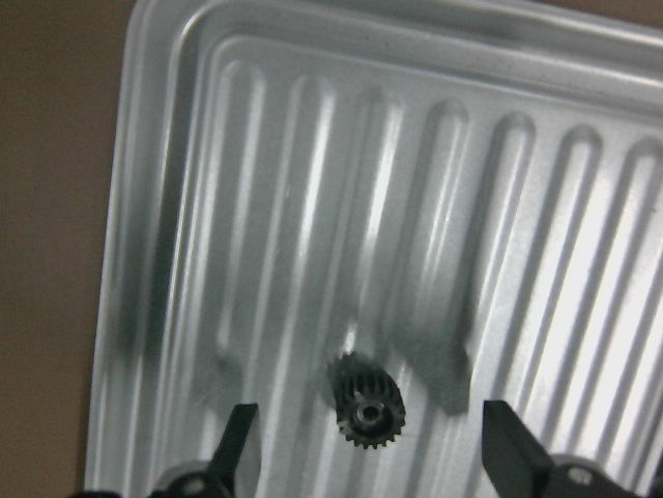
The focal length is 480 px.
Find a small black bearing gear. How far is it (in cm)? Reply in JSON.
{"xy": [367, 394], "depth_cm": 14.7}
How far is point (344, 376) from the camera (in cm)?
15.8
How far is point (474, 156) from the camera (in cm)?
14.4
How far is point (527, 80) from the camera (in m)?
0.139
